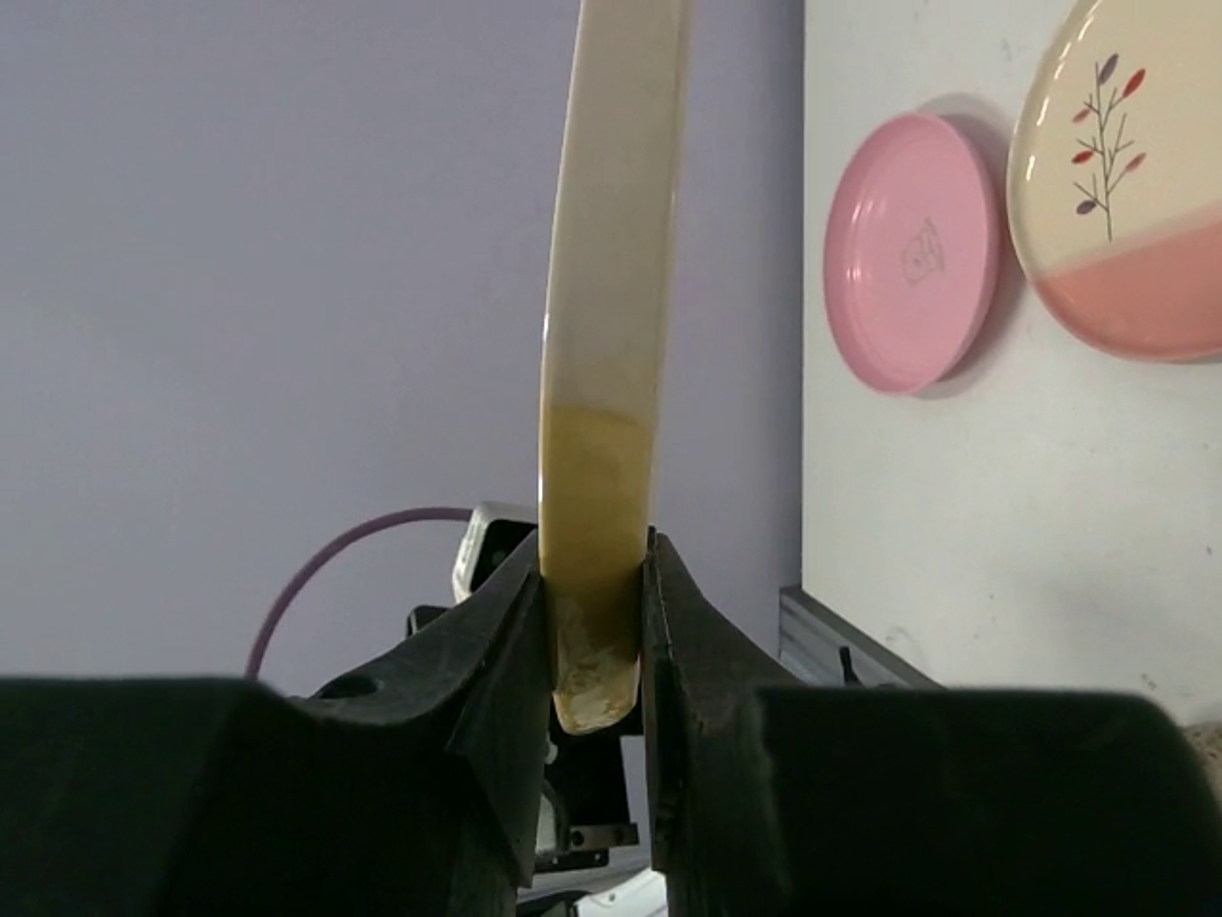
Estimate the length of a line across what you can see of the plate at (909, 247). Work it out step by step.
True size ~ 19.5 cm
Edge pixels: (900, 392), (921, 114)
Size in the image = sqrt((921 - 900)**2 + (392 - 114)**2) = 279 px
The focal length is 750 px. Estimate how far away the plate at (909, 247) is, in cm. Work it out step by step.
Distance from the camera = focal length * true size / size in the image = 750 * 19.5 / 279 = 52.4 cm
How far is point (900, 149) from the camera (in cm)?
55.0
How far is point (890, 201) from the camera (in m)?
0.575
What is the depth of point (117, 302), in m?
0.632
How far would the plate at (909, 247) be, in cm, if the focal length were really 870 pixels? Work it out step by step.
Distance from the camera = focal length * true size / size in the image = 870 * 19.5 / 279 = 60.8 cm
